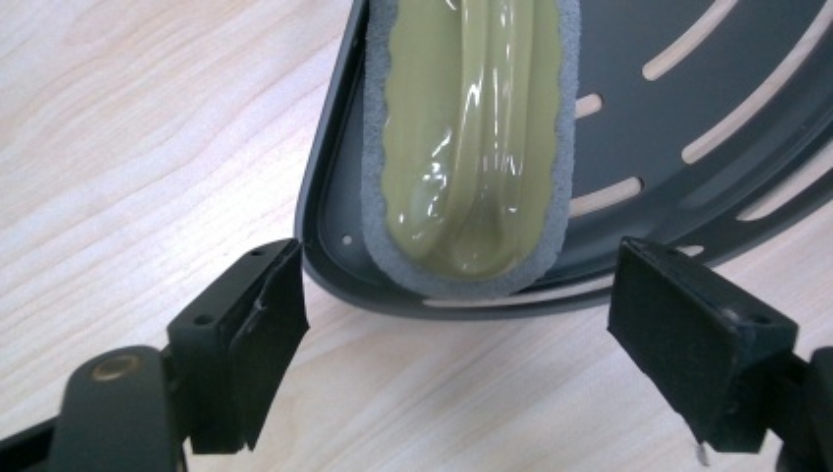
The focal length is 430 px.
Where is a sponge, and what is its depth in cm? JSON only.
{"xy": [466, 193], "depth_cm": 13.6}
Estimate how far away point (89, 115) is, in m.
0.171
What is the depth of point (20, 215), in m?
0.173
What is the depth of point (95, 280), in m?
0.177
